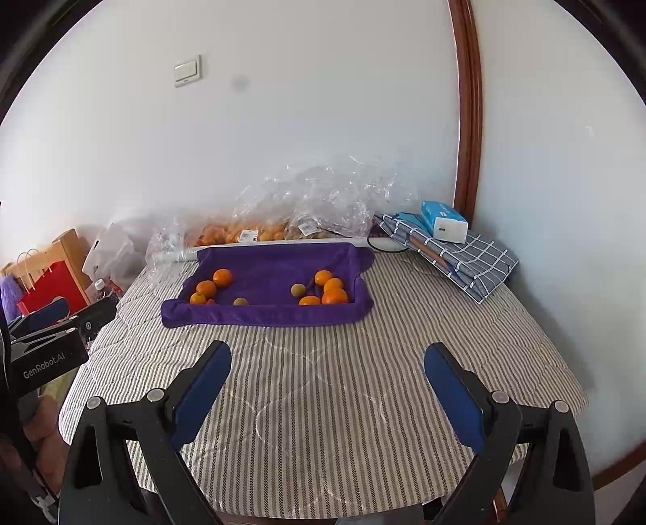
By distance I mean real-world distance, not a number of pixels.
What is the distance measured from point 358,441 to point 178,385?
23.4cm

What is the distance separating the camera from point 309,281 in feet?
1.540

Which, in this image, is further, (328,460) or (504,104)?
(504,104)

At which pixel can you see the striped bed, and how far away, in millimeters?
(323, 404), 277 millimeters

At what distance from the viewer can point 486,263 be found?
48.0 centimetres

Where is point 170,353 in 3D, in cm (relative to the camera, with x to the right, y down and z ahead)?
(-26.0, 12.9, 33.9)

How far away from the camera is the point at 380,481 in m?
0.190

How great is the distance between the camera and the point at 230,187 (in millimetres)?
642

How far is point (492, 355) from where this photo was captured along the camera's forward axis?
31.0 centimetres

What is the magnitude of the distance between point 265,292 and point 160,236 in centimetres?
34.8

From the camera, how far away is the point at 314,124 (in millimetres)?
573

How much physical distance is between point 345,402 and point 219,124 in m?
0.702

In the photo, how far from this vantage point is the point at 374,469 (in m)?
0.203

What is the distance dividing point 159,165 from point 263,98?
369 mm

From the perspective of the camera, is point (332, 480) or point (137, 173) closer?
point (332, 480)

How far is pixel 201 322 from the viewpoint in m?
0.393

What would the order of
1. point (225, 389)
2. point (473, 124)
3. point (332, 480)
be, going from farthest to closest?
1. point (473, 124)
2. point (225, 389)
3. point (332, 480)

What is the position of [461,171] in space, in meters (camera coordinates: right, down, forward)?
(0.413, -0.320, 0.644)
